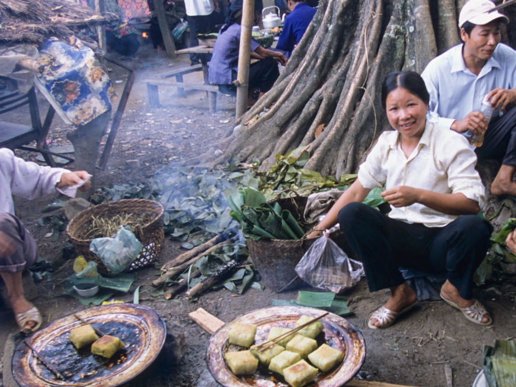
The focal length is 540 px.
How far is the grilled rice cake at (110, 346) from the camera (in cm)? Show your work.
Edge pixels: (93, 354), (117, 337)
Physical span ≈ 17.0 cm
Span in pixels = √((117 - 93)² + (354 - 337)²) = 29 px
Depth = focal length × physical span / span in pixels = 540 × 17.0 / 29 = 316.6 cm
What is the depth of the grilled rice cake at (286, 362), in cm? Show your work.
Edge pixels: (270, 370), (296, 352)
Physical span ≈ 16.7 cm
Span in pixels = √((296 - 270)² + (370 - 352)²) = 32 px
Depth = focal length × physical span / span in pixels = 540 × 16.7 / 32 = 281.8 cm
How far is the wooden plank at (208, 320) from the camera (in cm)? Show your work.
Edge pixels: (191, 311), (217, 330)
Physical span ≈ 22.2 cm
Span in pixels = √((217 - 191)² + (330 - 311)²) = 32 px
Depth = focal length × physical span / span in pixels = 540 × 22.2 / 32 = 374.6 cm
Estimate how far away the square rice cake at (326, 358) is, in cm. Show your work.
Edge pixels: (314, 366), (336, 348)
Physical span ≈ 14.8 cm
Span in pixels = √((336 - 314)² + (366 - 348)²) = 28 px
Depth = focal length × physical span / span in pixels = 540 × 14.8 / 28 = 285.4 cm
